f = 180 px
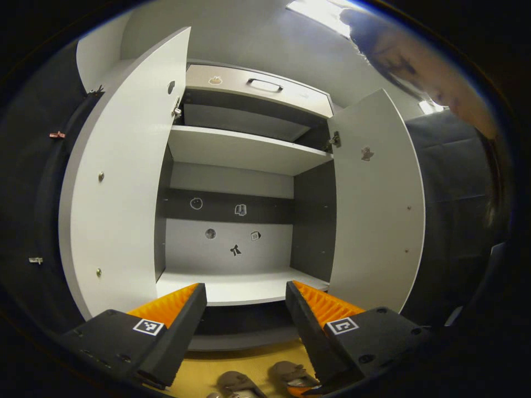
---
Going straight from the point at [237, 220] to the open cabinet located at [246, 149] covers 0.311 m.
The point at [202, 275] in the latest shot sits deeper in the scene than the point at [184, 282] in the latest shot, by 0.102 m.
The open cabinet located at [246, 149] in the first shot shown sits 0.516 m from the camera.
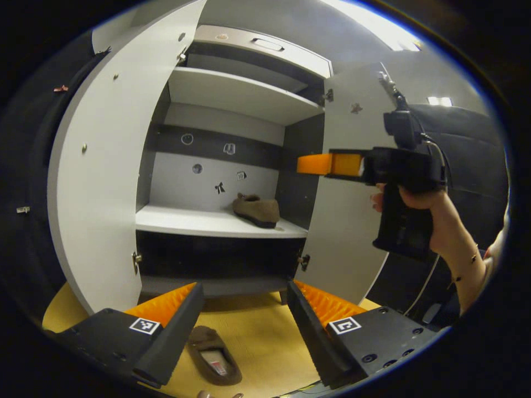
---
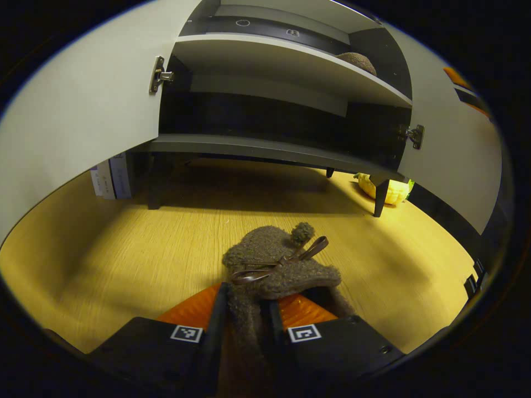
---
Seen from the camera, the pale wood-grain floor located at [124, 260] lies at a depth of 0.146 m.
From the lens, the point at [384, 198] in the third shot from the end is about 0.346 m away.
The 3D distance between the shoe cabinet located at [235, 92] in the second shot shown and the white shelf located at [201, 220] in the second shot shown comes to 0.478 m.
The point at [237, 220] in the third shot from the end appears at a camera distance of 0.670 m.
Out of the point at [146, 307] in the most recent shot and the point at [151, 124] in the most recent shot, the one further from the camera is the point at [151, 124] in the most recent shot.
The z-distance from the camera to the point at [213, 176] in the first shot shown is 0.660 m.
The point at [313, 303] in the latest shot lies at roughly 0.093 m from the camera.
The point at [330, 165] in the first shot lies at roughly 0.558 m from the camera.
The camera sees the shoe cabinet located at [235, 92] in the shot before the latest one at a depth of 0.467 m.
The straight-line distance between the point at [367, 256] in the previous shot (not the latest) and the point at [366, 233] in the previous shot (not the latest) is 0.057 m.
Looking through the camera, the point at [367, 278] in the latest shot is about 0.191 m away.
